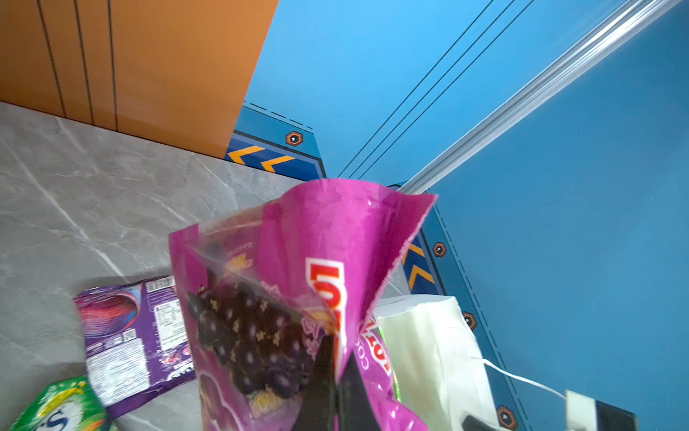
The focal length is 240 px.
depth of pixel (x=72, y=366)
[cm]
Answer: I'd say 31.1 centimeters.
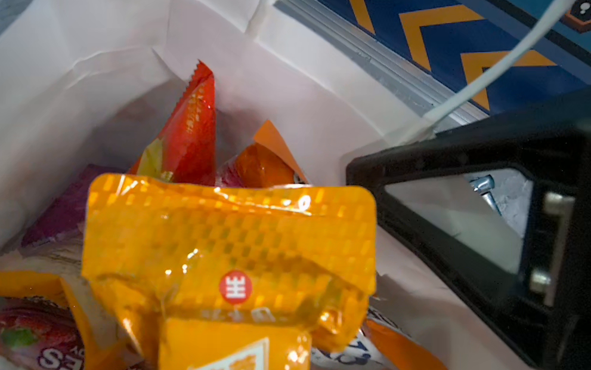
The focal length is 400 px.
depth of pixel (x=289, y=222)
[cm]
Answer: I'd say 9.3 centimeters.
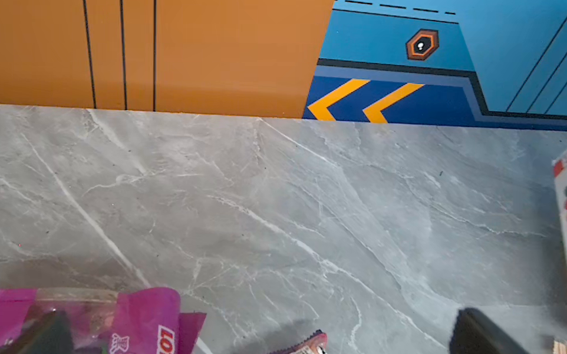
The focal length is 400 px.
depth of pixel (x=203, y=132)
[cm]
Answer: I'd say 47.6 centimeters.
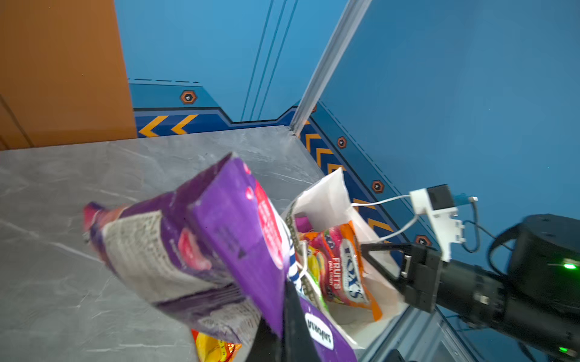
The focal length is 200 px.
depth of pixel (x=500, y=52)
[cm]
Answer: I'd say 41.7 centimeters.
